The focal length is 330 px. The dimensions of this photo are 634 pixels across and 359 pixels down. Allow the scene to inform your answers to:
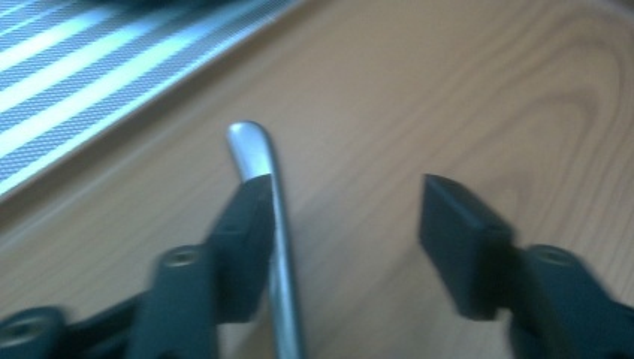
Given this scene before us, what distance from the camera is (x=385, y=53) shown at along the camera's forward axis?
0.176m

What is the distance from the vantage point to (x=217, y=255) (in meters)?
0.067

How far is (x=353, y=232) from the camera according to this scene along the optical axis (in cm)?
13.3

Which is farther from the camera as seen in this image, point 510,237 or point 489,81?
point 489,81

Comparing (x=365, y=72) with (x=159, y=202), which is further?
(x=365, y=72)

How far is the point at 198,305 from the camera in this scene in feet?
0.177

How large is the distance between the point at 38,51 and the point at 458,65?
0.714ft

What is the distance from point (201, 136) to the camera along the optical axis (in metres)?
0.144

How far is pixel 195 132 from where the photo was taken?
145 mm

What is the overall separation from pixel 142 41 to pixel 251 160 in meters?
0.095

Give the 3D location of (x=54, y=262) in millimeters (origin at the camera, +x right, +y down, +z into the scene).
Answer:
(-97, 30, 118)

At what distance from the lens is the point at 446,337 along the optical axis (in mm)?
120

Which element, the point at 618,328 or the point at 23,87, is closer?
the point at 618,328

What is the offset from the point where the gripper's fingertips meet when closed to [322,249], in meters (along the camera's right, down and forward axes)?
(-0.008, 0.020, 0.016)

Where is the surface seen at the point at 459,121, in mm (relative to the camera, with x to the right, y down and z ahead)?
(71, -29, 162)

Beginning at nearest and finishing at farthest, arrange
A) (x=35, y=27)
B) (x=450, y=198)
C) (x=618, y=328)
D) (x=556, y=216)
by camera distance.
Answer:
1. (x=618, y=328)
2. (x=450, y=198)
3. (x=556, y=216)
4. (x=35, y=27)

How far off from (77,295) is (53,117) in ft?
0.276

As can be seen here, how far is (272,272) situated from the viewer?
0.381ft

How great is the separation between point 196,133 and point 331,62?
0.078 meters

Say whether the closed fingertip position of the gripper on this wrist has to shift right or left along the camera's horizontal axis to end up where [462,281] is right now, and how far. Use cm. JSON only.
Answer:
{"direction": "right", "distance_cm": 2.4}

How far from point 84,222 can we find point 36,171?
2.6 centimetres

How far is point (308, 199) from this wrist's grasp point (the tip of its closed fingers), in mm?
27

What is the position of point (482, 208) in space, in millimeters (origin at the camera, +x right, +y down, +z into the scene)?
(40, 7, 78)

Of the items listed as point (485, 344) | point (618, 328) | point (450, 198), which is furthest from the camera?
point (485, 344)

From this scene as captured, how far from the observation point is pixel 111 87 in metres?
0.156

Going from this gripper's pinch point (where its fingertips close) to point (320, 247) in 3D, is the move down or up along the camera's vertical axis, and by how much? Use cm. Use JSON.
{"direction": "down", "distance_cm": 2.0}

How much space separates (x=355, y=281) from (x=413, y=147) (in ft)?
0.224
